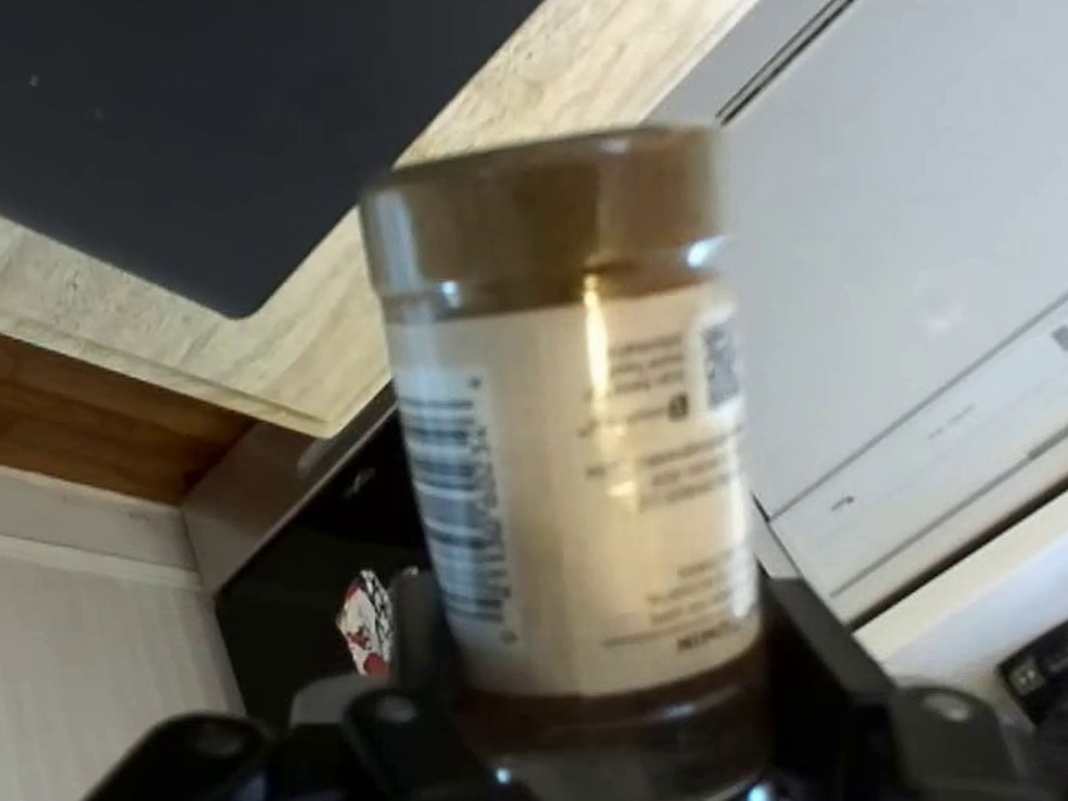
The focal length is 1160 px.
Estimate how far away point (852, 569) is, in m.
1.265
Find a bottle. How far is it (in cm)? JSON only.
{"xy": [545, 242], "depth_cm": 12.4}
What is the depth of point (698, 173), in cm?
12.7
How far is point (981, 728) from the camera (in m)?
0.121
